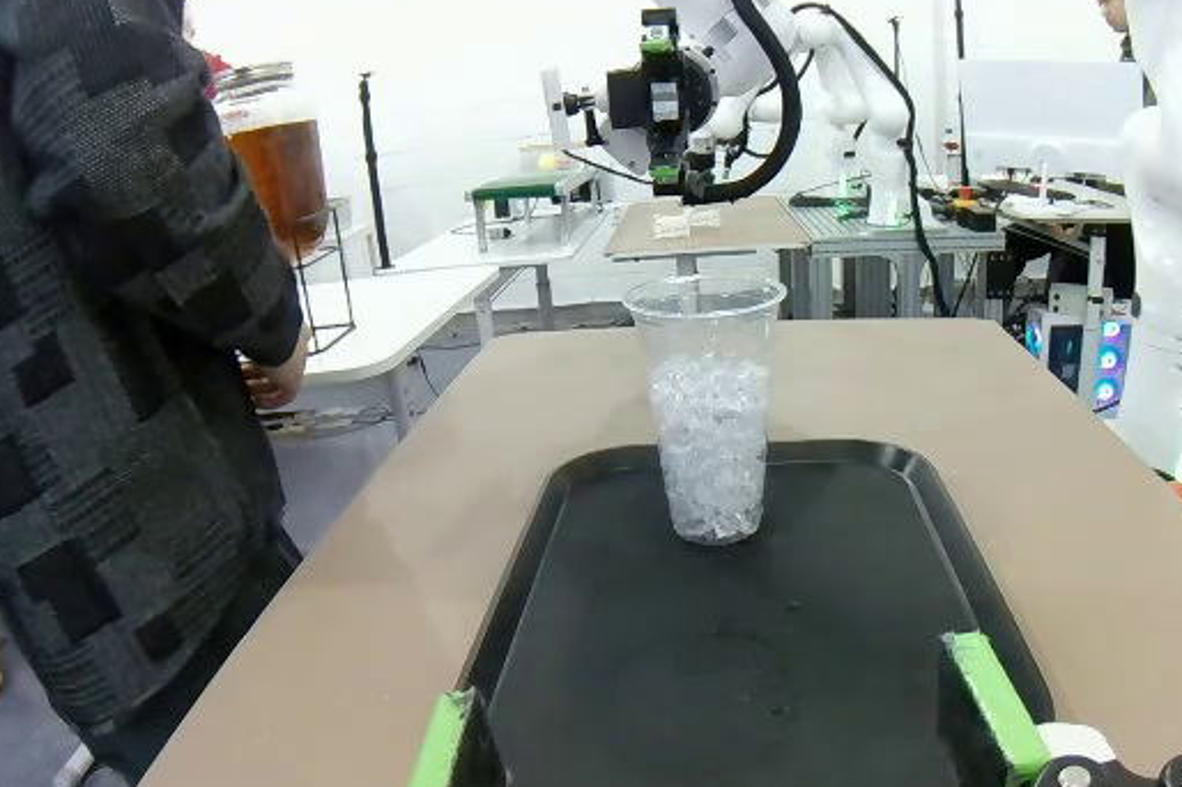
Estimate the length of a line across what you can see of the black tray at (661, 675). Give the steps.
Real size ≈ 26.7 cm
Edges: (482, 636), (1013, 622)
Size in pixels = √((1013 - 482)² + (636 - 622)²) = 531 px
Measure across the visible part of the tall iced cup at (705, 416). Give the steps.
Real size ≈ 16.1 cm
Edges: (705, 277), (705, 544)
Size in pixels = 544 - 277 = 267 px
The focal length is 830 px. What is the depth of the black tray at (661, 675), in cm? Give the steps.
Distance = focal length · real size / size in pixels = 830 · 26.7 / 531 = 41.7 cm
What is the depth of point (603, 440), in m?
0.652
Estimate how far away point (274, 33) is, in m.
3.243
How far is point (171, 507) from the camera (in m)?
0.477
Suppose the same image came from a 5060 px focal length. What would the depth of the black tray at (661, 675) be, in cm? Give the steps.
Distance = focal length · real size / size in pixels = 5060 · 26.7 / 531 = 254.4 cm
